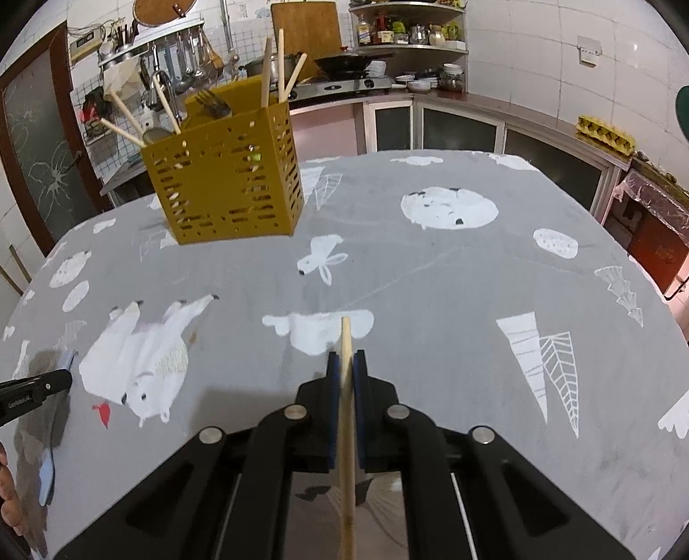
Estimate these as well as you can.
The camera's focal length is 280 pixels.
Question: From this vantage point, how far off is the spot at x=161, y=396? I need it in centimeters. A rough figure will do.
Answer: ~15 cm

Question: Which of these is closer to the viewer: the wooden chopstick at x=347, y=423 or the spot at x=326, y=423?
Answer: The spot at x=326, y=423

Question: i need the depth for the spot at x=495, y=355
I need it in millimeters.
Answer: ~154 mm

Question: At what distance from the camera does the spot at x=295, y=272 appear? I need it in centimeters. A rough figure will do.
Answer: ~23 cm

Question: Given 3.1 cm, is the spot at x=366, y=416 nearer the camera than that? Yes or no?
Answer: No

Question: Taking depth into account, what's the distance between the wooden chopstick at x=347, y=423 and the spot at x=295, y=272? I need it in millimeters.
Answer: ~144 mm

